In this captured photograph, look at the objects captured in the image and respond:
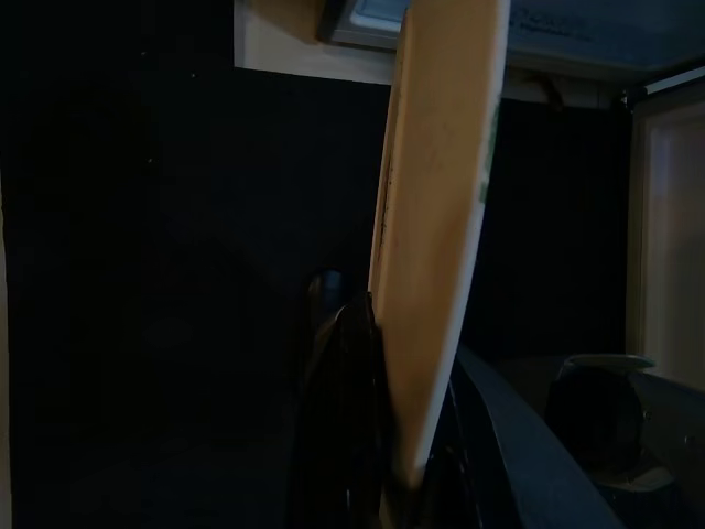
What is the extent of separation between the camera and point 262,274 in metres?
0.610

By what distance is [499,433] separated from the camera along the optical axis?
0.066m

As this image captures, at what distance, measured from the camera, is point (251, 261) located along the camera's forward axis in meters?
0.605

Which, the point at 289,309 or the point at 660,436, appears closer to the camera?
the point at 660,436

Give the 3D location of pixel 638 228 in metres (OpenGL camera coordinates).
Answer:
(0.459, 0.052, -0.729)

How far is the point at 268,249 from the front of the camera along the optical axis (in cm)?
61.0

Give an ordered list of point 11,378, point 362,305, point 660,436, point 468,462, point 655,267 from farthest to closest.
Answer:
point 655,267 → point 11,378 → point 660,436 → point 362,305 → point 468,462

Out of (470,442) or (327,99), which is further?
(327,99)

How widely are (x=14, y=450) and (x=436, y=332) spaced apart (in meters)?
0.685

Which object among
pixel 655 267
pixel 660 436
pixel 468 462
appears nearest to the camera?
pixel 468 462

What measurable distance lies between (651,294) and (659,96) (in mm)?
316

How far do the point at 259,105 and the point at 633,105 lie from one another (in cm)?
59.2

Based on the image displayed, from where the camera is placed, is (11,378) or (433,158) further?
(11,378)

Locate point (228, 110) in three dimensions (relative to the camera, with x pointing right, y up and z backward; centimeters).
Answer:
(-16.7, 19.5, -58.3)

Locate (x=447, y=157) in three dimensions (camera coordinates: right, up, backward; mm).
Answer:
(13, 15, -65)

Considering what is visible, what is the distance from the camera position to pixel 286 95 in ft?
1.970

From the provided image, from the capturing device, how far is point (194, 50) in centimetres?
56.8

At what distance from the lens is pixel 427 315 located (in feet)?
0.214

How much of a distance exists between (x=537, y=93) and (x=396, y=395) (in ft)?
2.404

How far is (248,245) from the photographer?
603mm

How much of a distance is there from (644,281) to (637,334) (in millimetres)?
90

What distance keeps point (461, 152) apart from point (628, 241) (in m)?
0.818

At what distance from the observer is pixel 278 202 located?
608 mm
